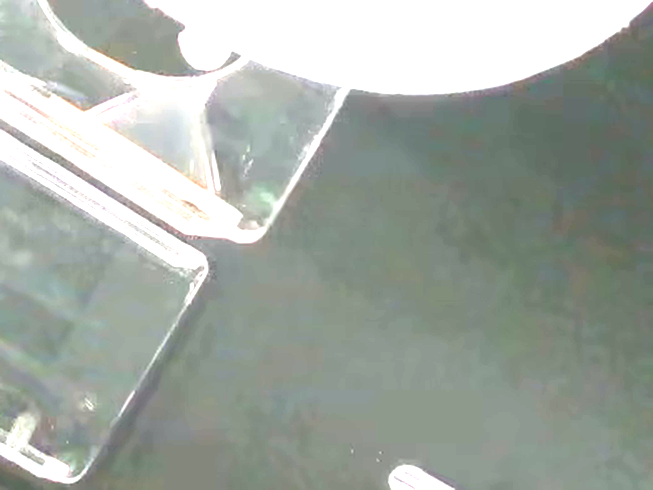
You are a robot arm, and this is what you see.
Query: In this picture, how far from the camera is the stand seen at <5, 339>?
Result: ~0.346 metres
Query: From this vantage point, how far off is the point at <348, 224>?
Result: ~0.415 metres
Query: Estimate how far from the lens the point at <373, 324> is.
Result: ~0.401 metres
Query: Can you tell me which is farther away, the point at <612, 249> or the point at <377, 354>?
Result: The point at <612, 249>
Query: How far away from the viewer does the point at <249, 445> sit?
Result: ~0.363 metres
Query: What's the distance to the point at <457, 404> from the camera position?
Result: ~0.401 metres
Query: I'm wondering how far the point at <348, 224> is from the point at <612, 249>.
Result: ~0.129 metres
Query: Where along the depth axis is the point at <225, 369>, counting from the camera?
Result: ~0.372 metres
